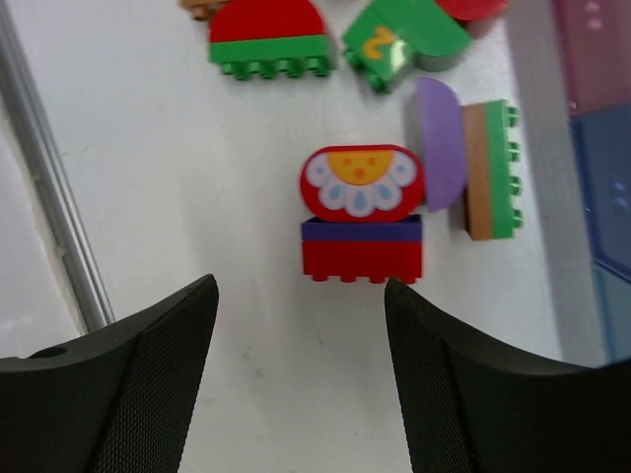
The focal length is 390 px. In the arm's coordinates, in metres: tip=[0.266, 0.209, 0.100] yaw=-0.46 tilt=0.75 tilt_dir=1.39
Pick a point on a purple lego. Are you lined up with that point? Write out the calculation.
Purple lego: pixel (441, 118)
Spot straight below the gripper: (331, 255)
Offset right in the image ~ 0.052 m
Offset up in the image ~ 0.069 m
Image right, in the arm's axes = (cos(yaw), sin(yaw)) = (cos(-0.46), sin(-0.46)) = (0.896, -0.444)
Image up, in the arm's axes = (-sin(yaw), cos(yaw)) = (0.444, 0.896)
Move = offset right * image right + offset up * image up = 0.052 * (0.896, -0.444) + 0.069 * (0.444, 0.896) = (0.077, 0.039) m
Target = tip + move = (0.266, 0.209) + (0.077, 0.039) = (0.343, 0.248) m
Distance to move = sqrt(0.077**2 + 0.039**2) = 0.086 m
Lined up (within 0.02 m)? 0.086 >= 0.02, so no
